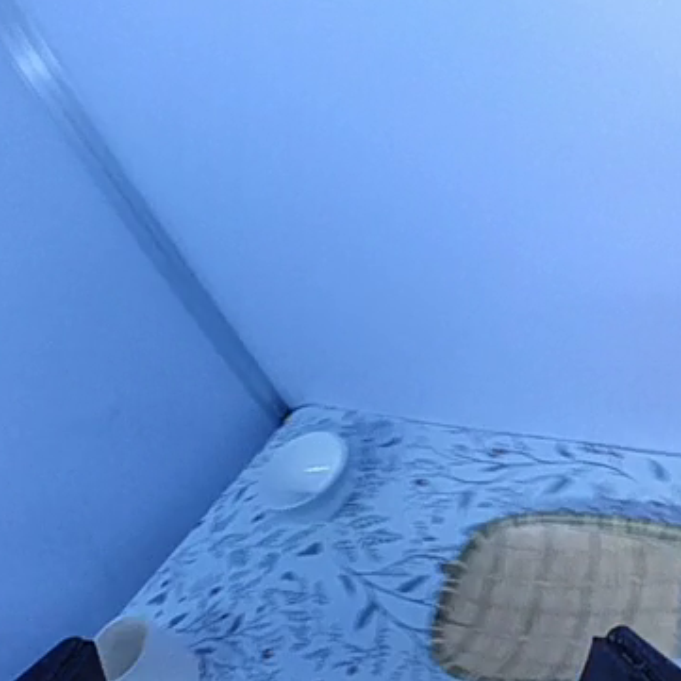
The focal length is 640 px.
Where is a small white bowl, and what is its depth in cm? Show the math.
Position in the image: (302, 472)
Edges: (304, 434), (304, 506)
Span in the image = 506 - 434 = 72 px
Real span: about 8.6 cm
Distance = focal length * real span / span in the image = 640 * 8.6 / 72 = 76.4 cm
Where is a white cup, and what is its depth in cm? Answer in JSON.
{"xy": [151, 670], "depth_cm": 56.5}
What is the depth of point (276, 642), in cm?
61.0
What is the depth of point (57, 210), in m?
0.770
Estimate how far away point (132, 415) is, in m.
0.854
